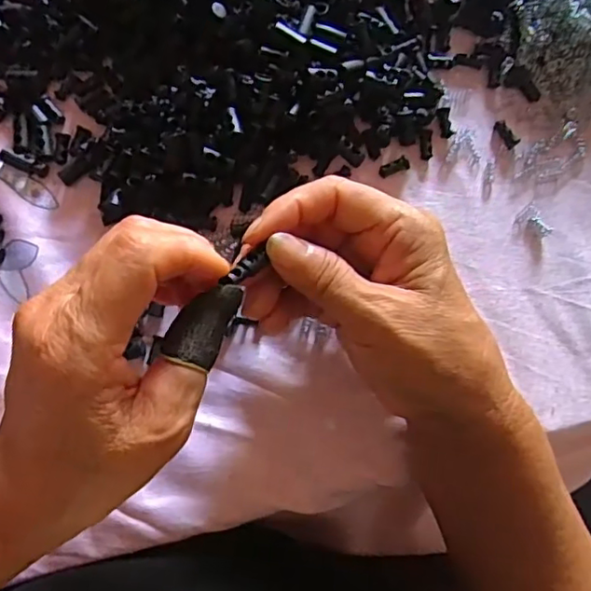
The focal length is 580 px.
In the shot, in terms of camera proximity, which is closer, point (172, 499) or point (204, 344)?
point (204, 344)

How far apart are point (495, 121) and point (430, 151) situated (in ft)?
0.141

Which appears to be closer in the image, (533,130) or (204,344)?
(204,344)

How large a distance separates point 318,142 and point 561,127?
138mm

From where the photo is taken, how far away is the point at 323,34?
1.012 ft

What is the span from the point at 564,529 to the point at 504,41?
0.259m

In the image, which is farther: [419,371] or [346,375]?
[346,375]

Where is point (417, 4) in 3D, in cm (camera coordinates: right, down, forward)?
(7.0, -16.7, 33.2)

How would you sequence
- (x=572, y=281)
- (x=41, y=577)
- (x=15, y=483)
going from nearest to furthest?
1. (x=15, y=483)
2. (x=41, y=577)
3. (x=572, y=281)

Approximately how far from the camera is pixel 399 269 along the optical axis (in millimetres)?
249

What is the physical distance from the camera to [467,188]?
1.069ft

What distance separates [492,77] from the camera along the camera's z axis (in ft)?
1.091

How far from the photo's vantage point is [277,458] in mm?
303

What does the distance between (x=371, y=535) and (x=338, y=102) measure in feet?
0.895

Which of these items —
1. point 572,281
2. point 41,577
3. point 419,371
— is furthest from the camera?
point 572,281

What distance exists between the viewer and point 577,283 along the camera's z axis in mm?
319

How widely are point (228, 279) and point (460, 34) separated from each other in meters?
0.215

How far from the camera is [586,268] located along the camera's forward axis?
12.54 inches

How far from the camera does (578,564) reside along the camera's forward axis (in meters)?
0.261

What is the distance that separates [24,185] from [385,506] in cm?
29.5

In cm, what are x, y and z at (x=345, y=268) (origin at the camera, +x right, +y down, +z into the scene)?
(2.1, -1.2, 24.6)

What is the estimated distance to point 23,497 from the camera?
213 mm

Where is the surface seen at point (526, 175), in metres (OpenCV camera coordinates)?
(0.130, -0.068, 0.327)
